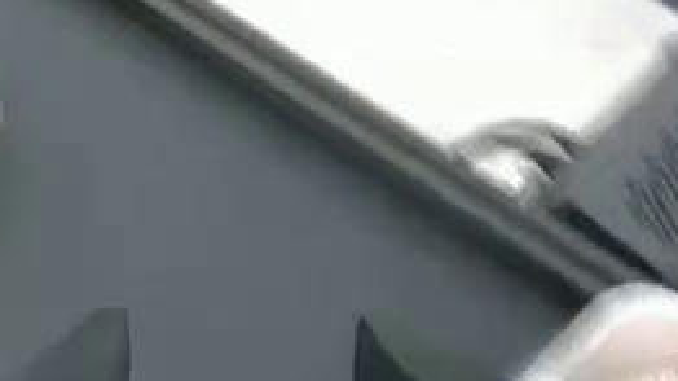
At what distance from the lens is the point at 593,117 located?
150.9 cm

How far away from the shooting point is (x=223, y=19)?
365mm

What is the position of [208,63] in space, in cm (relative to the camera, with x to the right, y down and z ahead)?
(-5.9, -5.7, 37.4)

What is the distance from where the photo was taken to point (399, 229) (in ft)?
1.19

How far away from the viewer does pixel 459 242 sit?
366 mm

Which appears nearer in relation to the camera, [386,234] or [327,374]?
[327,374]

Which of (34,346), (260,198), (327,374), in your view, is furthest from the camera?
(260,198)

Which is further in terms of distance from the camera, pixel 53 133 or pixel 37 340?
pixel 53 133

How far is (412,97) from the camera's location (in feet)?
4.71

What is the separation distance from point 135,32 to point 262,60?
0.06 meters

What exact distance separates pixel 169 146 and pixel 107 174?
1.16 inches

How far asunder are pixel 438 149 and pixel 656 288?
9.8 centimetres

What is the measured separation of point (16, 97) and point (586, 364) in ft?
0.79

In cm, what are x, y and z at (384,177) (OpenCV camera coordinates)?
(1.7, -0.5, 36.9)

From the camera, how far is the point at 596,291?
356 millimetres

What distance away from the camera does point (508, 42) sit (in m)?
1.53

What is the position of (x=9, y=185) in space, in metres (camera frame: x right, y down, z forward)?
(-0.134, -0.002, 0.326)

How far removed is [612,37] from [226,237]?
1387 mm

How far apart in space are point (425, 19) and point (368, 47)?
0.415 ft

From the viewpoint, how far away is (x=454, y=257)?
363 mm

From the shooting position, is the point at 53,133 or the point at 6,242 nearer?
the point at 6,242

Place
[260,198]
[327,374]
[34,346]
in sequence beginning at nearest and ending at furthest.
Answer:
[34,346] < [327,374] < [260,198]

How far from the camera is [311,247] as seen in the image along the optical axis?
0.35 metres
